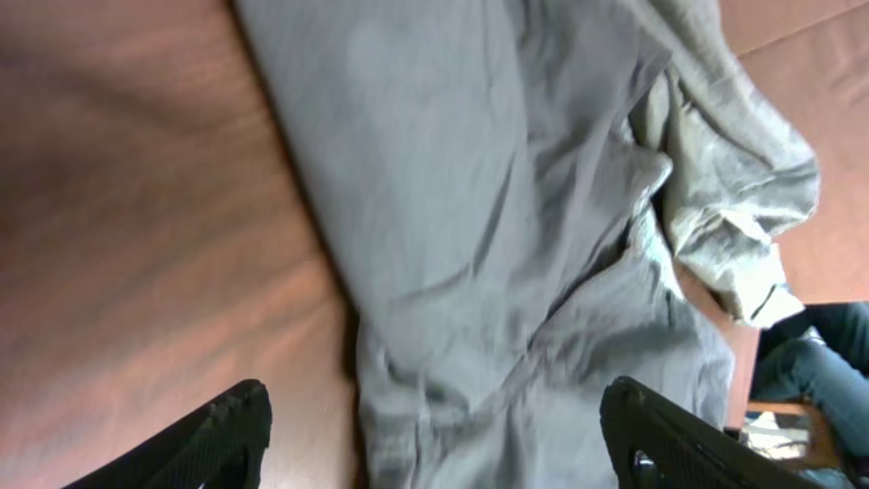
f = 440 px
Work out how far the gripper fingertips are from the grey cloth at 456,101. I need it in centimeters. It measures 14.4 cm.
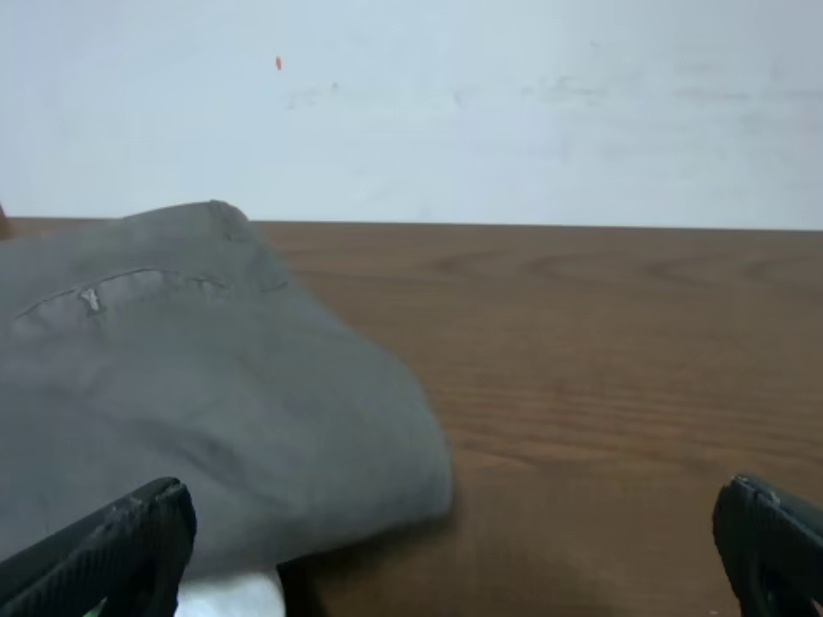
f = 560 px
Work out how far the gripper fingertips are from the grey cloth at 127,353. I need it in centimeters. It measures 16.9 cm.
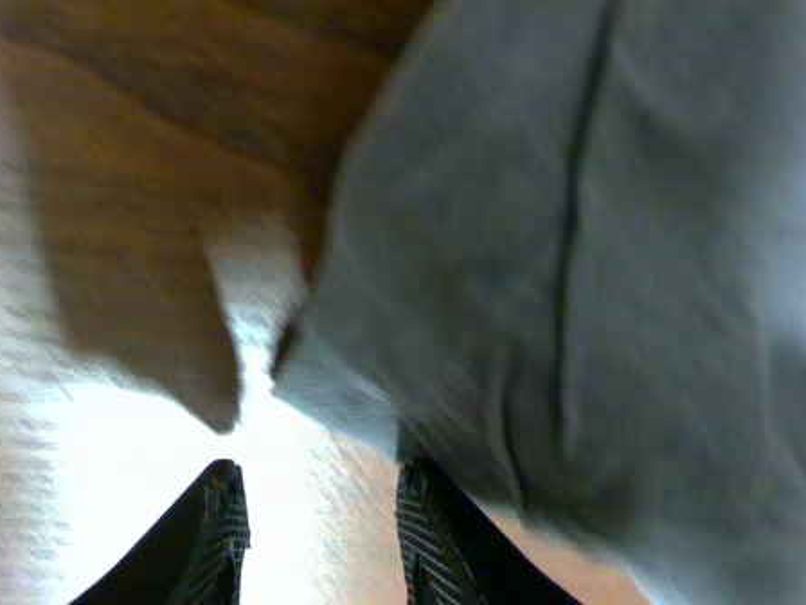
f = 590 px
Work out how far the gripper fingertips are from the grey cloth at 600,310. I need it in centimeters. It measures 5.8 cm.
